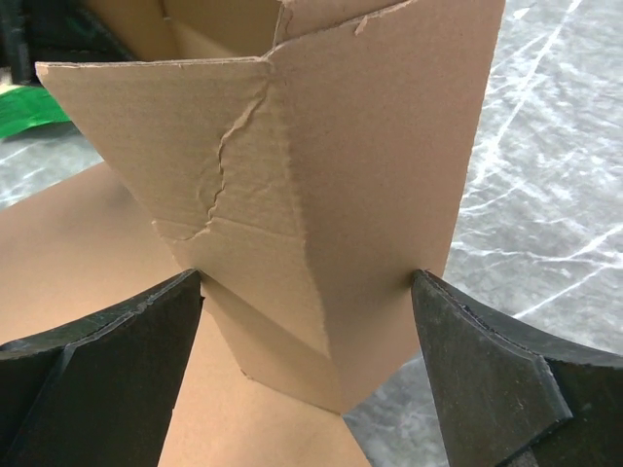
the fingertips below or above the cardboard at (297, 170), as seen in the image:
below
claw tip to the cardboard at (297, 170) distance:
2.8 inches
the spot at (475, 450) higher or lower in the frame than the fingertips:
lower
